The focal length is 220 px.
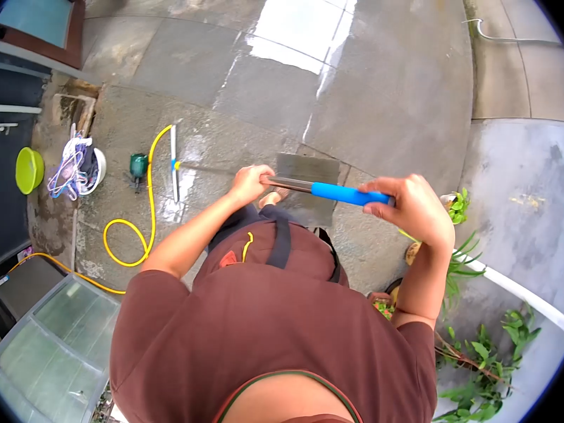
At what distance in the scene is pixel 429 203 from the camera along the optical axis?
0.224 metres

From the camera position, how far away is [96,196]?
45.26 inches

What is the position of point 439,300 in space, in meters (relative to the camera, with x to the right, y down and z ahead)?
(0.281, 0.160, 0.284)

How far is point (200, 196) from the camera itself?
50.34 inches

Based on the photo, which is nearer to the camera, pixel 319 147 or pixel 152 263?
pixel 152 263

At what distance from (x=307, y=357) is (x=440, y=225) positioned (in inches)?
8.90

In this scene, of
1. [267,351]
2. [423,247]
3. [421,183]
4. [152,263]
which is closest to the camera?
[267,351]

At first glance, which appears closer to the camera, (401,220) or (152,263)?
(401,220)

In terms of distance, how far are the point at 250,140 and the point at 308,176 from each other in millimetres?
431

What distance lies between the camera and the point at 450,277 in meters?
1.208

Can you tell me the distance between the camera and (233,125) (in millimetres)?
1222

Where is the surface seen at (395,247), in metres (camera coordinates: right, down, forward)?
(0.957, 0.311, 1.631)

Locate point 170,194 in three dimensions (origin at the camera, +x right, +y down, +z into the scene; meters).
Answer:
(-0.691, -0.099, 1.224)

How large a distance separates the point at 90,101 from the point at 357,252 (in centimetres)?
229.8

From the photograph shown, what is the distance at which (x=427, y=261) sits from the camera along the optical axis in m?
0.261

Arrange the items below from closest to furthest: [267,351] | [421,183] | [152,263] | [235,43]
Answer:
[267,351] < [421,183] < [152,263] < [235,43]

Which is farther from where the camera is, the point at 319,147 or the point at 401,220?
the point at 319,147

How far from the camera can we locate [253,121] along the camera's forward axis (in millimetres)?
1233

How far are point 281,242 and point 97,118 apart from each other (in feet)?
5.347

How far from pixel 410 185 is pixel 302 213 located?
1197 mm

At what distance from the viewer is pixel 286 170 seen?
4.442ft

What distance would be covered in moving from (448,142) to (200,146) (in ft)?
6.657

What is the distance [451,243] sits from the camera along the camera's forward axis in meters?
0.229
